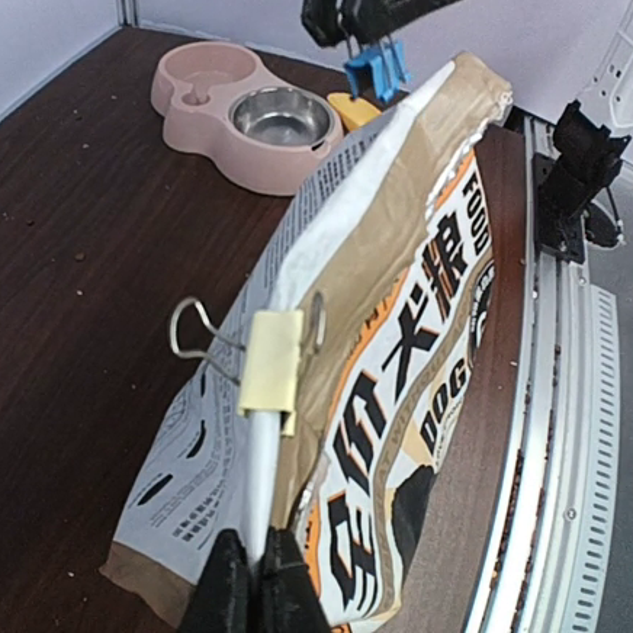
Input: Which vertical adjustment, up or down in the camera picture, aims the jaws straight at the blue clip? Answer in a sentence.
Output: In the gripper's camera frame, the direction toward the blue clip is up.
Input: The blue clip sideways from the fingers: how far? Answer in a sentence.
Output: Laterally, the blue clip lies away from the gripper tips by 4.2cm to the right.
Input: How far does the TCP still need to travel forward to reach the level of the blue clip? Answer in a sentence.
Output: In the gripper's forward direction, the gap from the tips to the blue clip measures 10.9cm.
